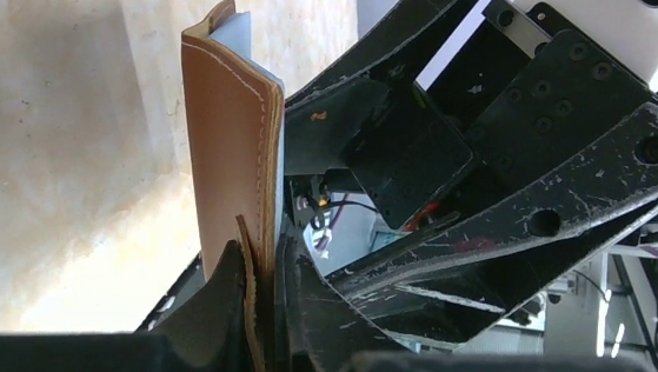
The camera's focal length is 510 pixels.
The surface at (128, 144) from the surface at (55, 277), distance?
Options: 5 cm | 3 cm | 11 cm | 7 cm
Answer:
7 cm
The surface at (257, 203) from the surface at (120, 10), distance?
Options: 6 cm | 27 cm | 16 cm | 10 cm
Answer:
16 cm
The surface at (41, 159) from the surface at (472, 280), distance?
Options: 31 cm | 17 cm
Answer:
17 cm
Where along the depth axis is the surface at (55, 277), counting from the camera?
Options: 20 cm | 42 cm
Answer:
20 cm
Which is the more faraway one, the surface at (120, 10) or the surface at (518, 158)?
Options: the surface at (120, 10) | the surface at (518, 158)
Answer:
the surface at (120, 10)
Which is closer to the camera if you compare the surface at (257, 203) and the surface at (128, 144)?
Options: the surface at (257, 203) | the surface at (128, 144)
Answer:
the surface at (257, 203)
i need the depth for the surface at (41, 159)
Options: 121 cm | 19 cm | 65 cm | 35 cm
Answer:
19 cm
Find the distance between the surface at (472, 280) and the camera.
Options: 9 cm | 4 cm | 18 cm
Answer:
18 cm
